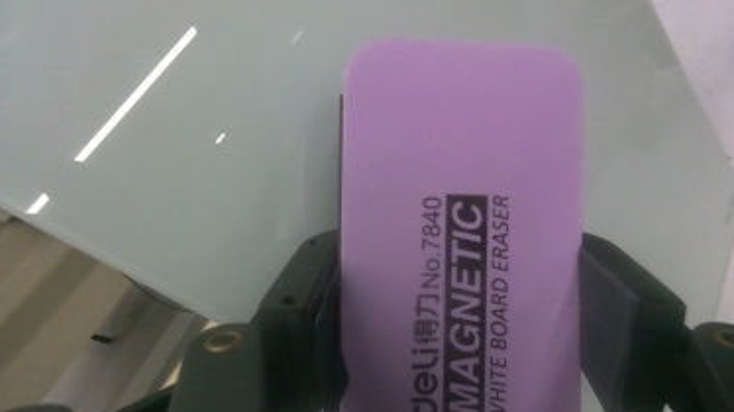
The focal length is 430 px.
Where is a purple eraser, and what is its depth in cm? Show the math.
Location: (462, 216)
Edge pixels: (341, 255), (575, 257)
Apparent span = √((575 − 341)² + (257 − 255)²) = 234 px
Actual span ≈ 4.8 cm
Distance = focal length × actual span / apparent span = 430 × 4.8 / 234 = 8.8 cm
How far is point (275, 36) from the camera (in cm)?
10.7
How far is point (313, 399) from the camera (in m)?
0.072
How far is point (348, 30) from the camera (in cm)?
11.9
